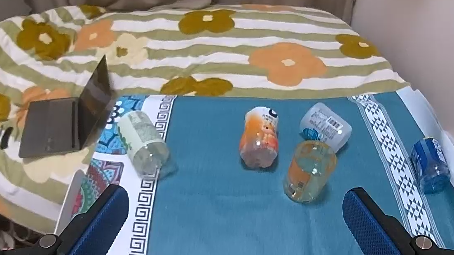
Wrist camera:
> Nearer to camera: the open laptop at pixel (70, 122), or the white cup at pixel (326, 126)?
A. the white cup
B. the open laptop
A. the white cup
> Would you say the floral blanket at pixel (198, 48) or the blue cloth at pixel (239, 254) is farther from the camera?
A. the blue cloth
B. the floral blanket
B. the floral blanket
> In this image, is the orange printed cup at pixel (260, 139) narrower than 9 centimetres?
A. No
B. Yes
B. Yes
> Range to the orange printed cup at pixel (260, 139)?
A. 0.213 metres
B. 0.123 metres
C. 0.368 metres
C. 0.368 metres
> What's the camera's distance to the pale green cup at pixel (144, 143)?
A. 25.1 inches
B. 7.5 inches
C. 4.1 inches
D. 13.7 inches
D. 13.7 inches
